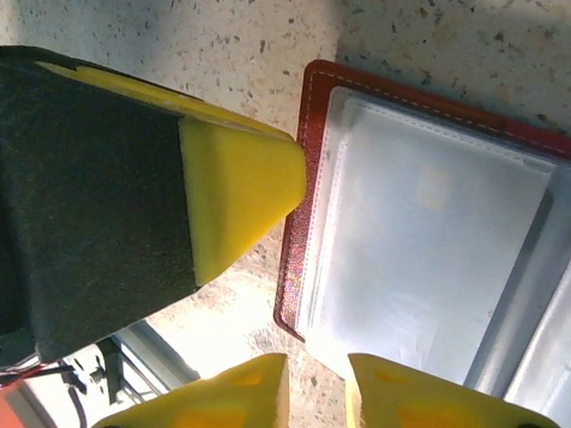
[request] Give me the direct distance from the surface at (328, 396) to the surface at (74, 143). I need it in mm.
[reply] Somewhere around 148 millimetres.
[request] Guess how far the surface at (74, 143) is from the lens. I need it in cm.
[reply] Roughly 9 centimetres.
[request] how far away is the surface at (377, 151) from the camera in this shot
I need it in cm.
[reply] I'd say 12 centimetres.
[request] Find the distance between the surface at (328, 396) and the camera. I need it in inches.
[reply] That's 8 inches.
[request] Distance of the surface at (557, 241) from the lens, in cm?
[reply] The camera is 10 centimetres from the surface at (557, 241).
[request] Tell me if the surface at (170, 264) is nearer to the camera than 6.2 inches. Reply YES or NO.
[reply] YES
